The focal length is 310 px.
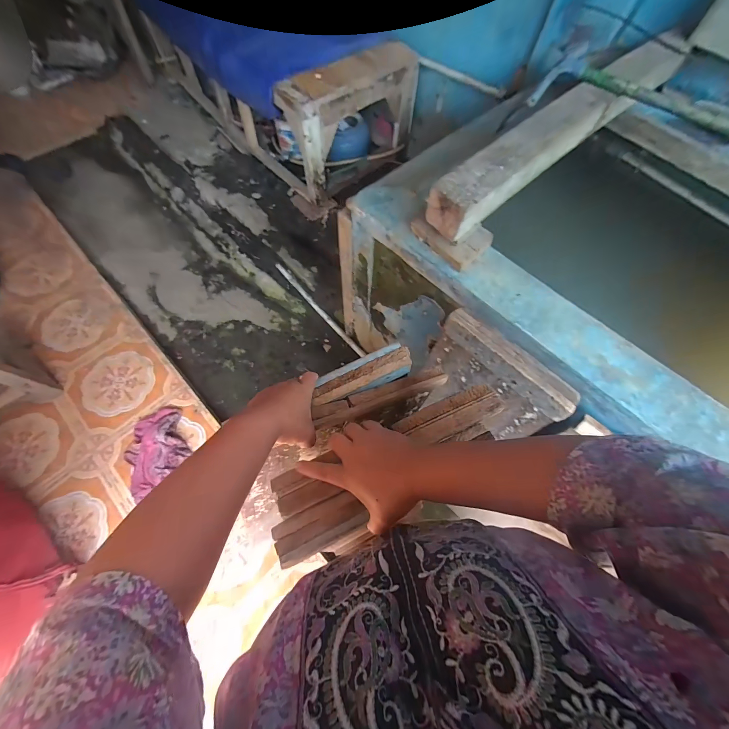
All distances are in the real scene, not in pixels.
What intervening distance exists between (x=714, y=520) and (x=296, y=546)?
0.34 m

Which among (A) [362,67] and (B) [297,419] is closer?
(B) [297,419]

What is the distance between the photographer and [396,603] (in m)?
0.21

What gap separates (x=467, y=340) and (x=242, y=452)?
1.726ft

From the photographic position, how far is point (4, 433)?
49.76 inches

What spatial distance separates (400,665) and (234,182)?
2093mm

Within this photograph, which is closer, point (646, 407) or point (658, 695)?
point (658, 695)

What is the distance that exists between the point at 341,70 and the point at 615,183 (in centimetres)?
121.9

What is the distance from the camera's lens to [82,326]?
144.9 cm

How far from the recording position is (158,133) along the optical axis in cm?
192.6

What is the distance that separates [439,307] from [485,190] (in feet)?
0.99

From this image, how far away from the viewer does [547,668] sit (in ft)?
0.49

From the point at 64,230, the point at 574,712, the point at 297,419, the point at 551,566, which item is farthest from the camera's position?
the point at 64,230

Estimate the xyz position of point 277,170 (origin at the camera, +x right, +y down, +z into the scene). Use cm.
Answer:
(-47.8, -106.7, 170.3)

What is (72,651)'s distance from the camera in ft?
0.52

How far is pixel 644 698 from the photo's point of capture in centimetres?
13.6

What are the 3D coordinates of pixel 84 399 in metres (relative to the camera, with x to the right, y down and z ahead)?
(-1.209, 0.150, 1.333)

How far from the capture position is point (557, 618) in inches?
6.67

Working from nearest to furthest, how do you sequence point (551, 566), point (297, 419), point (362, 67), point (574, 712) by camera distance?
point (574, 712)
point (551, 566)
point (297, 419)
point (362, 67)

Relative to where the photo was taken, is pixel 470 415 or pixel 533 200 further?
pixel 533 200

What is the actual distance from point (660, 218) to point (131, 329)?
7.490 ft

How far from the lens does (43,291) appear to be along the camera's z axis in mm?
1555

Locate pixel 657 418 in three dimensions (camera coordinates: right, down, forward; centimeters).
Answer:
(52.1, 9.6, 54.9)
